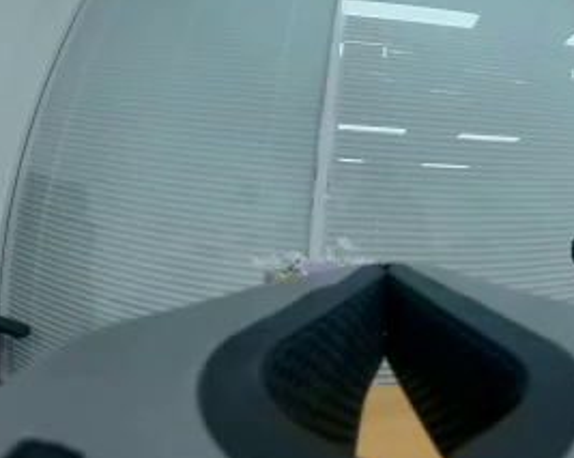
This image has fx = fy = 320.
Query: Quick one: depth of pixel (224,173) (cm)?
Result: Depth: 90.6 centimeters.
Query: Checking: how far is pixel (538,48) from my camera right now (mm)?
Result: Maybe 751 millimeters.
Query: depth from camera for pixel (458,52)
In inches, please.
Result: That's 31.4 inches.
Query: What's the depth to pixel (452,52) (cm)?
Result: Around 80.1 centimeters.
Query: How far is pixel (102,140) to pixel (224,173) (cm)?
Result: That's roughly 41.1 centimeters.
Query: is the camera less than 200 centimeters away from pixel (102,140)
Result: Yes
